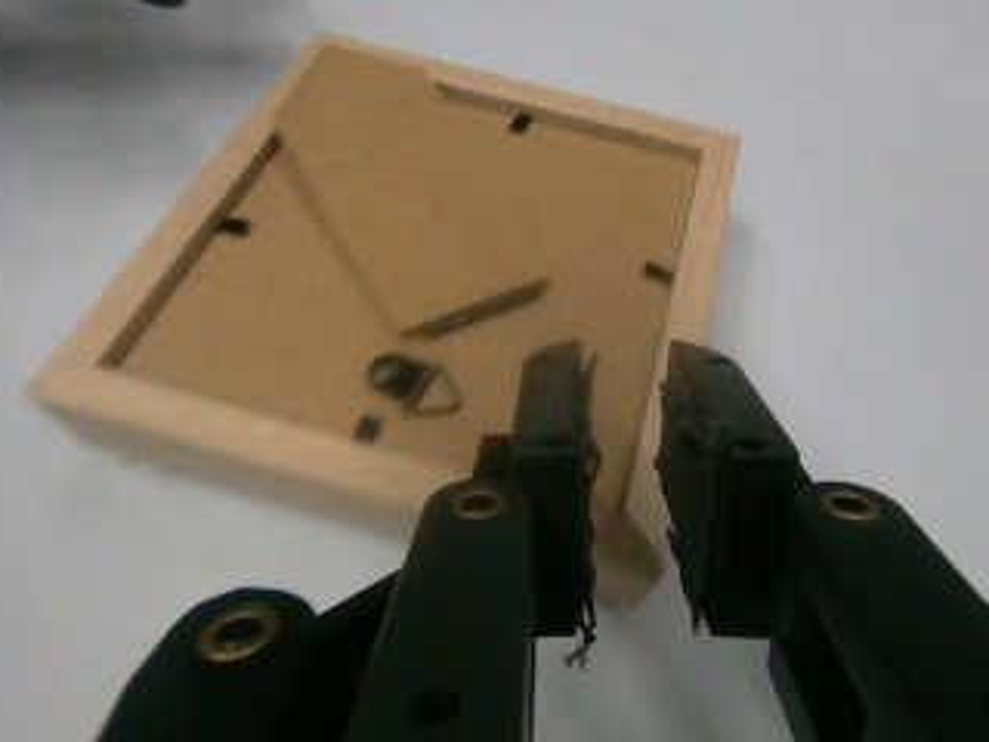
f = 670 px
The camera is 0.143 m above the table.
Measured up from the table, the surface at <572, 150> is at 0.028 m.
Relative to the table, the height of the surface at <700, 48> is 0.000 m.
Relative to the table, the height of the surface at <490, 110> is 0.028 m.
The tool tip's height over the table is 0.045 m.
